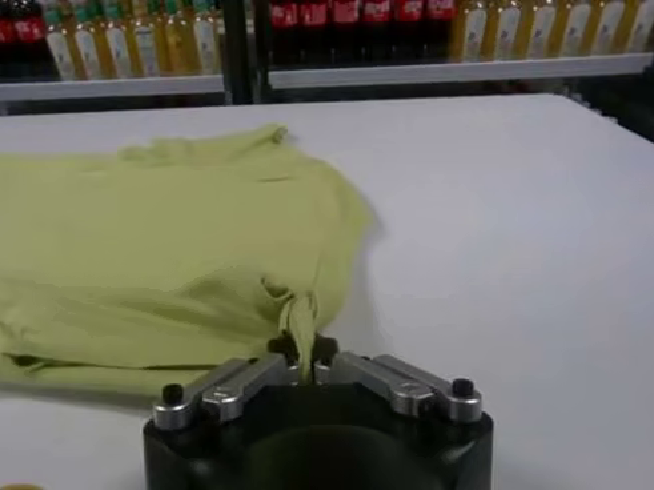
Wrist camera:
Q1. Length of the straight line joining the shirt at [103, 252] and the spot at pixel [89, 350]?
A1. Around 10.4 cm.

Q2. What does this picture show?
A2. A black and silver robot gripper pinches a piece of yellow-green fabric lying on a white table, with shelves of bottled drinks behind it.

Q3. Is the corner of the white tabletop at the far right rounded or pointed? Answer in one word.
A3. Rounded

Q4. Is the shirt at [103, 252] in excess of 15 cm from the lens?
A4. Yes.

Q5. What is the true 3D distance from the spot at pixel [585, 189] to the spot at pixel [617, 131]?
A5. Around 16.4 cm.

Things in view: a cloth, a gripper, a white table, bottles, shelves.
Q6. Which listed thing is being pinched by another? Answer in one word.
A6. Cloth

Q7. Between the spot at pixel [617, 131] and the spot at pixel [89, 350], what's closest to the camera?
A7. The spot at pixel [89, 350].

